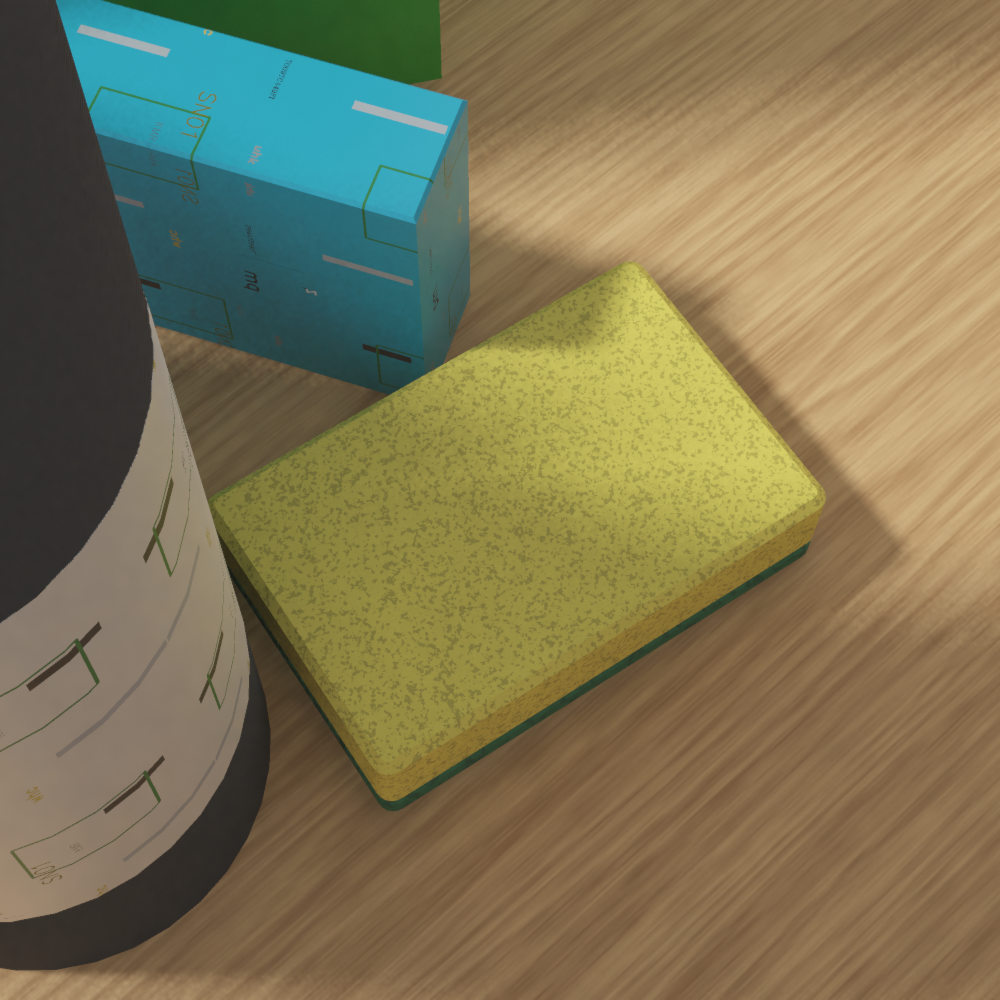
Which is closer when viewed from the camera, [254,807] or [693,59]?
[254,807]

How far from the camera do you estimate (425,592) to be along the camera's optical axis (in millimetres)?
380

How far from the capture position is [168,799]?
0.328m

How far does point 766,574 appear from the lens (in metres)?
0.407

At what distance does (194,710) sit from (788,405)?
0.170 m

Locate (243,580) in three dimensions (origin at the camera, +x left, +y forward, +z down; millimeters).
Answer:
(52, 393, 16)

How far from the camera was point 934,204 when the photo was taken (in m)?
0.452

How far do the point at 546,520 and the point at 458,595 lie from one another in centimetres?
2.4

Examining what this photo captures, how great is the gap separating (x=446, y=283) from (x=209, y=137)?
0.063 m

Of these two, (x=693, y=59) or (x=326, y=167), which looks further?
(x=693, y=59)

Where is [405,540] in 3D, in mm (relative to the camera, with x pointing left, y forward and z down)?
(19, 385, 8)

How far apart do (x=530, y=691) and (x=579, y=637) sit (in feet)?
0.046

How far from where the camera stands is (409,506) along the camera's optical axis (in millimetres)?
388

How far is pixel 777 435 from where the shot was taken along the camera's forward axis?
0.397 m

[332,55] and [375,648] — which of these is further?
[332,55]

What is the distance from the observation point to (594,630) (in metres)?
0.377

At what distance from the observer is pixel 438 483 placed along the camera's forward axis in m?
0.390
